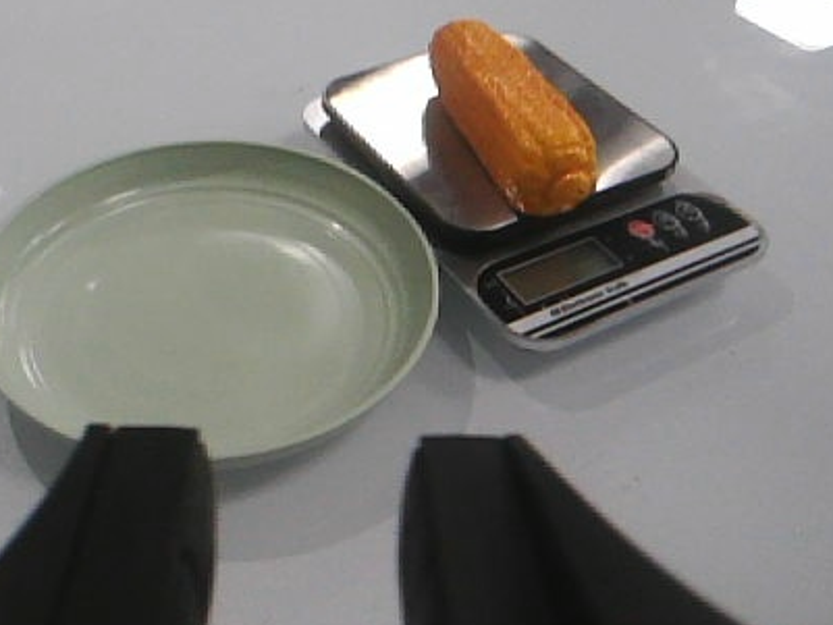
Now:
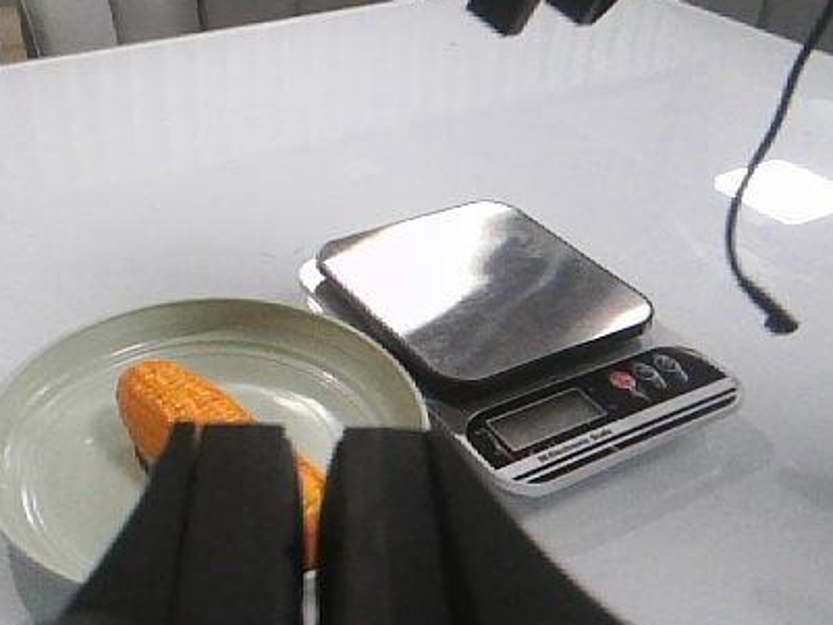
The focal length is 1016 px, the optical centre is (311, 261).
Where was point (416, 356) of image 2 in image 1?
[426, 204]
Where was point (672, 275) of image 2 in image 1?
[693, 112]
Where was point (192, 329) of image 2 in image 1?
[191, 173]
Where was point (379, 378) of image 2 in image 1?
[386, 228]
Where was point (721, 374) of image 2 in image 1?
[745, 223]
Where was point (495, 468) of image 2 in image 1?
[506, 322]
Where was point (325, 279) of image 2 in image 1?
[330, 120]
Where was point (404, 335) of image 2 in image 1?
[413, 182]
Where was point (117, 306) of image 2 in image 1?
[111, 146]
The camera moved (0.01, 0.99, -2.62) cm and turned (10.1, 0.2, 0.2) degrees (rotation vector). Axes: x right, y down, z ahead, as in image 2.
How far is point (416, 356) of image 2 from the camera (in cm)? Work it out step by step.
In image 1: (426, 204)
Lens distortion: small
Corrected for the turn = (426, 204) rotated by (-10.1, -0.2, -0.2) degrees = (423, 383)
Shift in y = 383 − 356 = 27 px
Pixels from centre = 383 − 261 = 122 px
Depth = (focal length × move down − pixels from centre × move ahead) ÷ shift = (1016 × 0.99 − 122 × (-2.62)) ÷ 27 = (1005.84 − (-319.64)) ÷ 27 = 1325.48 ÷ 27 = 49.1 cm
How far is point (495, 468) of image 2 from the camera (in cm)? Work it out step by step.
In image 1: (506, 322)
Lens distortion: small
Corrected for the turn = (506, 322) rotated by (-10.1, -0.2, -0.2) degrees = (508, 505)
Shift in y = 505 − 468 = 37 px
Pixels from centre = 505 − 261 = 244 px
Depth = (focal length × move down − pixels from centre × move ahead) ÷ shift = (1016 × 0.99 − 244 × (-2.62)) ÷ 37 = (1005.84 − (-639.28)) ÷ 37 = 1645.12 ÷ 37 = 44.5 cm
